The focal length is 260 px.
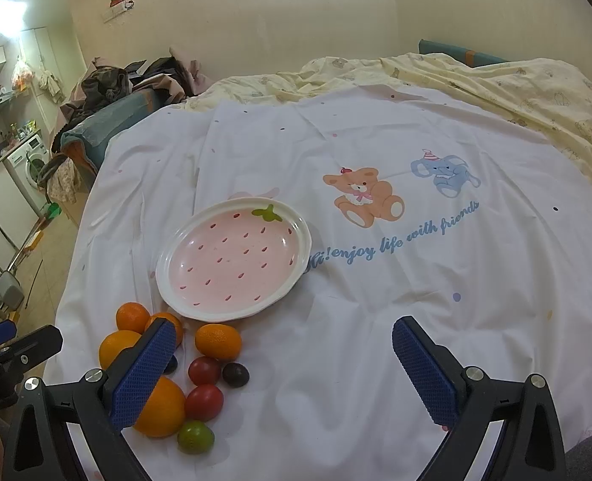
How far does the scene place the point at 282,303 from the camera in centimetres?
27.1

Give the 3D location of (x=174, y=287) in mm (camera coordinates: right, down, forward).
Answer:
(-148, 57, 293)

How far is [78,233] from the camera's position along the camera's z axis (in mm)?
384

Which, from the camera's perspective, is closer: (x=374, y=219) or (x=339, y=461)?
(x=339, y=461)

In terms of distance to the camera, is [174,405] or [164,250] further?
[164,250]

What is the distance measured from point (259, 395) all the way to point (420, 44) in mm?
1678

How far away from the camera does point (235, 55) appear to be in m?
1.22

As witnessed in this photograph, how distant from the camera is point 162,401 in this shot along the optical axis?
16.8 centimetres

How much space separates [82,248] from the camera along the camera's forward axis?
36.5 cm

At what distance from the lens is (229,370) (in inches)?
8.42

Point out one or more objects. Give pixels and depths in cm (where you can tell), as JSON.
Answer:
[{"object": "white cloth", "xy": [423, 302], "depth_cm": 24.5}, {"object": "yellow blanket", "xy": [529, 90]}, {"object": "pink strawberry-pattern plate", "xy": [168, 277], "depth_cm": 30.0}]

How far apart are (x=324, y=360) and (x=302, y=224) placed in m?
0.17

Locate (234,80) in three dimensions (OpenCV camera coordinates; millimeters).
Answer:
(-233, -625, 867)

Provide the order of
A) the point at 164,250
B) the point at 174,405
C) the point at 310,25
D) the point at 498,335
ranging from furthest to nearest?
the point at 310,25 → the point at 164,250 → the point at 498,335 → the point at 174,405

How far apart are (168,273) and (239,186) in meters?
0.20

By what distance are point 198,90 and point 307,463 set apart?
1.45 m

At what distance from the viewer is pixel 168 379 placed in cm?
20.2

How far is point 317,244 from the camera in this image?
1.032 ft
